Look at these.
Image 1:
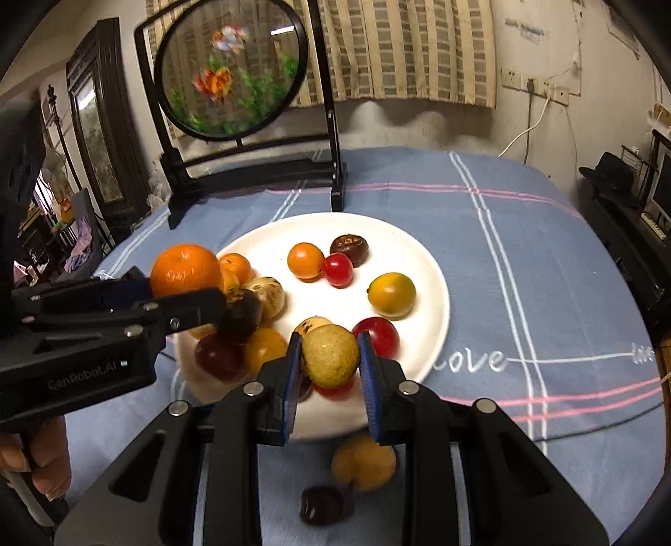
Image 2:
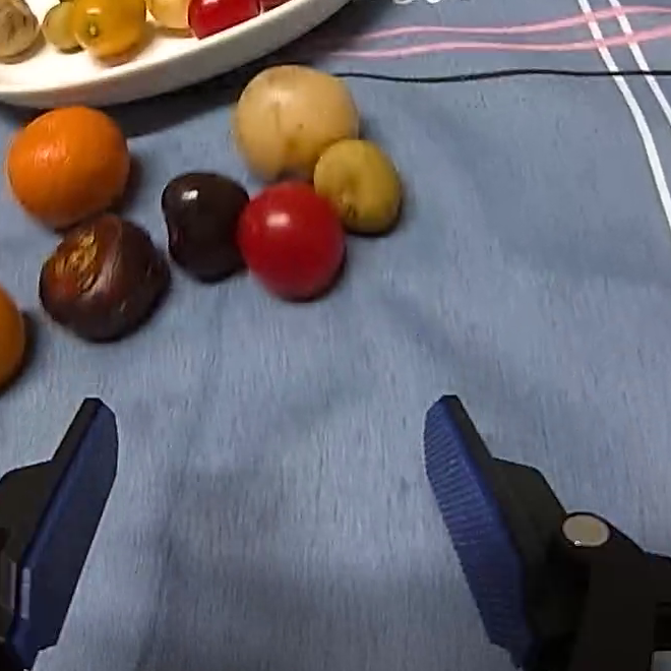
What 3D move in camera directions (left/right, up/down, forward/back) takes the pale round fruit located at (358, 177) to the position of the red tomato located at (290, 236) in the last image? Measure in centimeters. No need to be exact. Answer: 2 centimeters to the left / 2 centimeters down / 1 centimeter back
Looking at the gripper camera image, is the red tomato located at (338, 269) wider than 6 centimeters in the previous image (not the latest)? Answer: No
